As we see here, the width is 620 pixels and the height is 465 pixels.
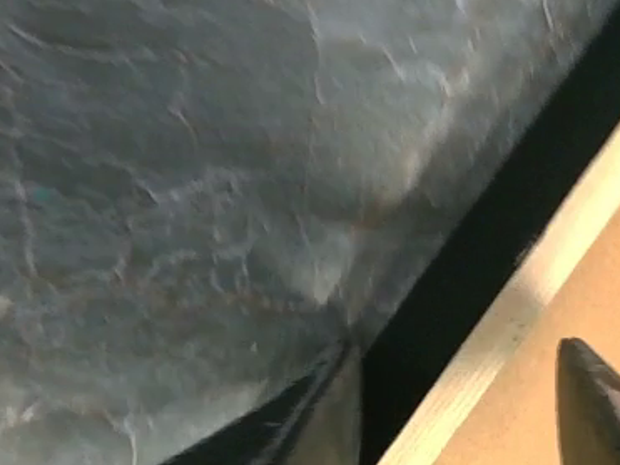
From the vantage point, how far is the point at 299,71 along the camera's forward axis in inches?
4.83

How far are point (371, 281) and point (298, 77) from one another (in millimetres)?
45

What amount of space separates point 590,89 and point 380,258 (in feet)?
0.186

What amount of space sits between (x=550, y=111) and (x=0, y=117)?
0.099 m

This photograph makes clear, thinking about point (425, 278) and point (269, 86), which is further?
point (425, 278)

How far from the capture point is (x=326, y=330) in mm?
147

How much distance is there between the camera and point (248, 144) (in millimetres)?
124

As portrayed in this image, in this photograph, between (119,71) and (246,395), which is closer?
(119,71)

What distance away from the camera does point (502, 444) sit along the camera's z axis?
17.7cm

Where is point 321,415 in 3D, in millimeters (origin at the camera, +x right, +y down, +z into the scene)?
(2, 27, 107)

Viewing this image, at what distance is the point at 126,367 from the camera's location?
13.2 cm

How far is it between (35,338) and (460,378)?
3.14 inches

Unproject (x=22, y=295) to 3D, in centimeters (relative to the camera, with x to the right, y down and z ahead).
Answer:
(-4.2, 1.0, 12.0)

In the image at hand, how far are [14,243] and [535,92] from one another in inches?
3.83

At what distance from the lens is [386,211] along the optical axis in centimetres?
14.1

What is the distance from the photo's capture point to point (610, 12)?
0.143m

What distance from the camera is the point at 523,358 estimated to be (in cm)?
16.7

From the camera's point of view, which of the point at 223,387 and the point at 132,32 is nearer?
the point at 132,32

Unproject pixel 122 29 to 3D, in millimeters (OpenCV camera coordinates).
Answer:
(-25, -28, 110)

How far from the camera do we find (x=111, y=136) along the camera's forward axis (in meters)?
0.116
